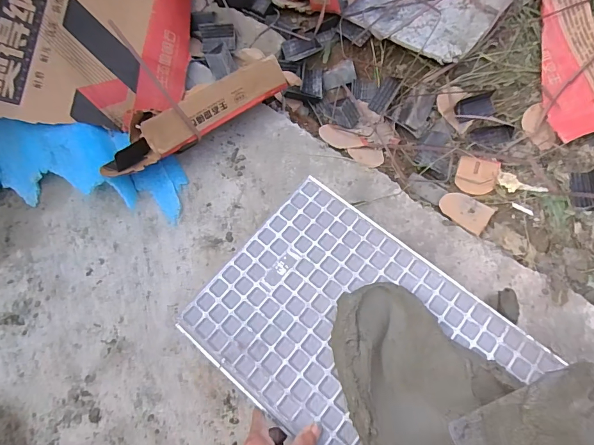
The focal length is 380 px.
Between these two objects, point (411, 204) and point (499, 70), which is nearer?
point (411, 204)

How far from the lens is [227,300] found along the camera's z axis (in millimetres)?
556

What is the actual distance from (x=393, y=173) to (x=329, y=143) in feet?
0.491

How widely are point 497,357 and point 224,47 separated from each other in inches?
32.52

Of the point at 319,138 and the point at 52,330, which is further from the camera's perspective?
the point at 319,138

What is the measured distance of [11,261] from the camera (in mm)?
733

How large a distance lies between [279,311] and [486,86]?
69.1 centimetres

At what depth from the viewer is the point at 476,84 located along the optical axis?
0.860 metres

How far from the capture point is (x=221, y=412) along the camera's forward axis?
0.627 meters

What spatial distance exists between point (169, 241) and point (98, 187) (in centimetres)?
18.6

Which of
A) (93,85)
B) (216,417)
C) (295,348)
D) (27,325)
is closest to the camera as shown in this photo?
(295,348)

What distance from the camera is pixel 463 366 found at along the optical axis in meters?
0.490

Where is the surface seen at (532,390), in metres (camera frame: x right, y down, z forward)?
(0.248, 0.177, 0.404)

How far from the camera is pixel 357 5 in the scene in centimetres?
89.0

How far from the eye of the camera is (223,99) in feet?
2.408

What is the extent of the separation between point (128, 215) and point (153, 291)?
0.542 ft

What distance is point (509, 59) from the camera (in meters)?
0.875

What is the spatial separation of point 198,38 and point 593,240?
37.96 inches

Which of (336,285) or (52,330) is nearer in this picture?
(336,285)

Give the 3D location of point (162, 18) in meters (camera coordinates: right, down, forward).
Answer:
(-0.296, -0.448, 0.844)

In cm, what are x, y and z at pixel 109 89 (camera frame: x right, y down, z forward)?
(-39.0, -27.8, 80.0)

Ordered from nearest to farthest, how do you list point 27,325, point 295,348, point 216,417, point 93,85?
1. point 295,348
2. point 216,417
3. point 27,325
4. point 93,85

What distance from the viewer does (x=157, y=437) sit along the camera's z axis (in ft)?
2.035
